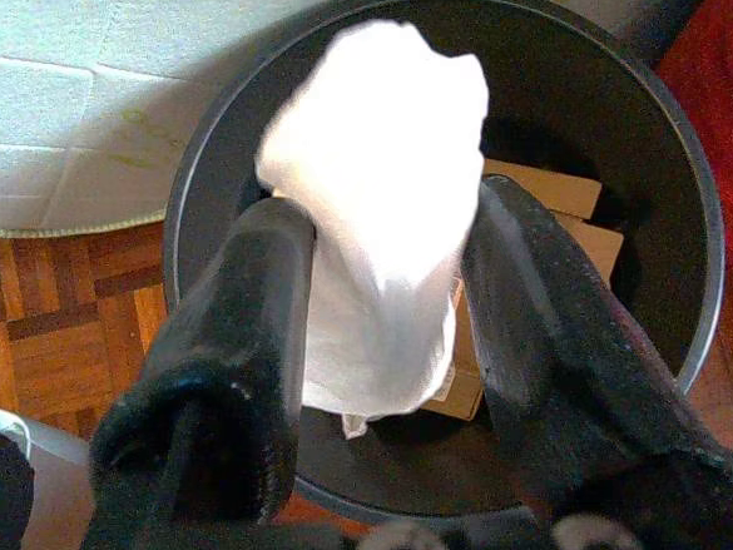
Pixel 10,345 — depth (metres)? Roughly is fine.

About 0.68 metres.

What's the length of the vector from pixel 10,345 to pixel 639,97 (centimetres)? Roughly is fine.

About 77 centimetres.

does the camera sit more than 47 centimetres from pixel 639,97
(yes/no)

No.

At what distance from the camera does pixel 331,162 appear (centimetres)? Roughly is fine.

About 8 centimetres.

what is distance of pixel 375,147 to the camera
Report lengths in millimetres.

About 81 millimetres.

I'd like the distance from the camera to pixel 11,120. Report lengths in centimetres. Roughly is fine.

About 36 centimetres.

